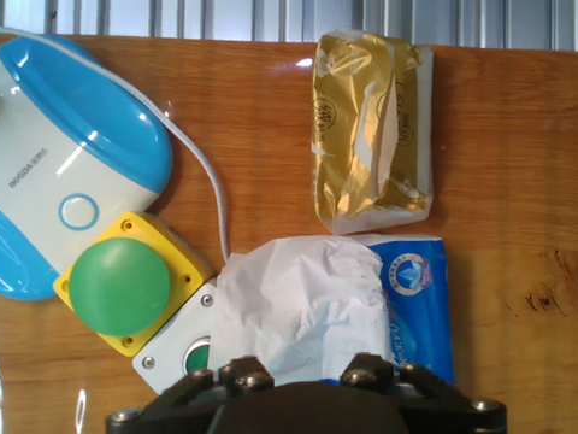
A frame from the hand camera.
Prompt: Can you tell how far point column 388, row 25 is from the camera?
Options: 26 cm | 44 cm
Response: 44 cm

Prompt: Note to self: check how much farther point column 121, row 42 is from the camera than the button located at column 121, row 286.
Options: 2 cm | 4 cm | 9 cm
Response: 9 cm

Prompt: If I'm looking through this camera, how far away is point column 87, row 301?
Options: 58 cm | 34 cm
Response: 34 cm

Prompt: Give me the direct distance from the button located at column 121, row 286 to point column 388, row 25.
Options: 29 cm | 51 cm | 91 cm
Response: 29 cm

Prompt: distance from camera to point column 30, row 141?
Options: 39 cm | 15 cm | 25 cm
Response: 39 cm

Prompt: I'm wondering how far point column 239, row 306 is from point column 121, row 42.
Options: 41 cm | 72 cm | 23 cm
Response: 23 cm

